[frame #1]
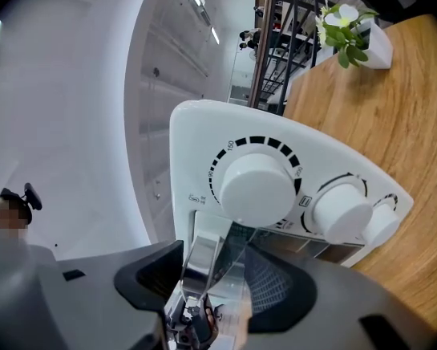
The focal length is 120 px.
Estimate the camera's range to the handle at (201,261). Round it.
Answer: 3 inches or so.
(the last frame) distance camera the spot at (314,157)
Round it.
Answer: 3 inches or so.
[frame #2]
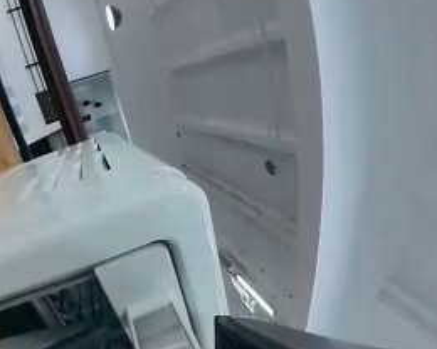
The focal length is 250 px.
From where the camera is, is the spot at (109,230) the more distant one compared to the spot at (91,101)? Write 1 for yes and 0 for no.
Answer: 0
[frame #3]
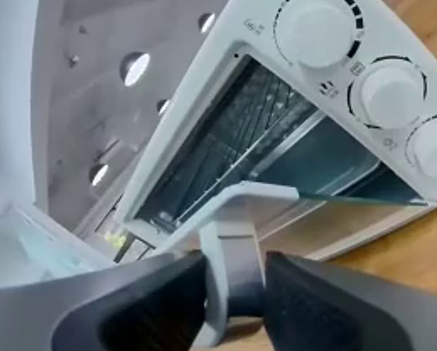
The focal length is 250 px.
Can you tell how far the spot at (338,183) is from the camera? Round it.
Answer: 11 inches, roughly.
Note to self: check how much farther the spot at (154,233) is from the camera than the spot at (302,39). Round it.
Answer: 11 inches, approximately.
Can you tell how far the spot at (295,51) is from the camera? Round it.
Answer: Roughly 5 inches.
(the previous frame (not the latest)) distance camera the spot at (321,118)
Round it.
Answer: Its depth is about 56 inches.
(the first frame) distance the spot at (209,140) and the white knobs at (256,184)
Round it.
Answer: About 2 inches apart.
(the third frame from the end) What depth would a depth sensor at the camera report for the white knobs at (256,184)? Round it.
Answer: Estimated at 2 inches.
